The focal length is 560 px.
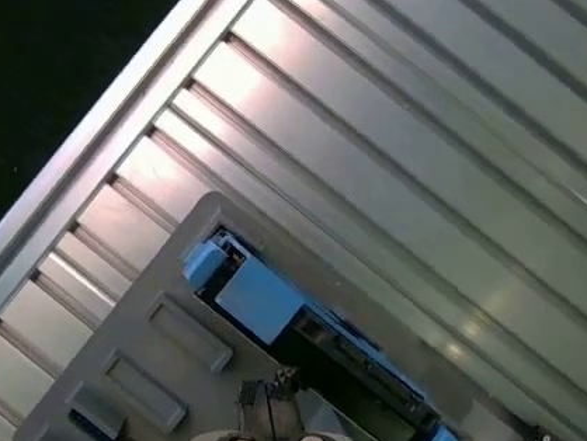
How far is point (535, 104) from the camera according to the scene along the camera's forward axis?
0.38m

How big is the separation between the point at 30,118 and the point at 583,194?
1.05 metres

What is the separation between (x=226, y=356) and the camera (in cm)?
34.0

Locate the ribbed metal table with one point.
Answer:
[457, 51]

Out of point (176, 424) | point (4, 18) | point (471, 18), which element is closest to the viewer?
point (176, 424)

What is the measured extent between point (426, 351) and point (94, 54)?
0.99m

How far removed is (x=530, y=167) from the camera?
0.38 metres

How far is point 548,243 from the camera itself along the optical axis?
382 mm

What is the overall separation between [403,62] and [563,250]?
162 mm

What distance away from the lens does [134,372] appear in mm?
338

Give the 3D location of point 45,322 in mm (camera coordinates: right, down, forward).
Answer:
(-159, 66, 345)

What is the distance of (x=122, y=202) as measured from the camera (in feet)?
1.15

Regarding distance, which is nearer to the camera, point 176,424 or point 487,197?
point 176,424

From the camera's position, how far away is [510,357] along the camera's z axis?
0.38 meters

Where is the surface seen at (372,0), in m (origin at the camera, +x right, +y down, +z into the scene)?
(0.052, -0.145, 0.365)

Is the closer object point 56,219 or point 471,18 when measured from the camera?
point 56,219

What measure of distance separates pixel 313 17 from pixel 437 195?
0.466 feet

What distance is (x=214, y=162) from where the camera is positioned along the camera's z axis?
0.35m
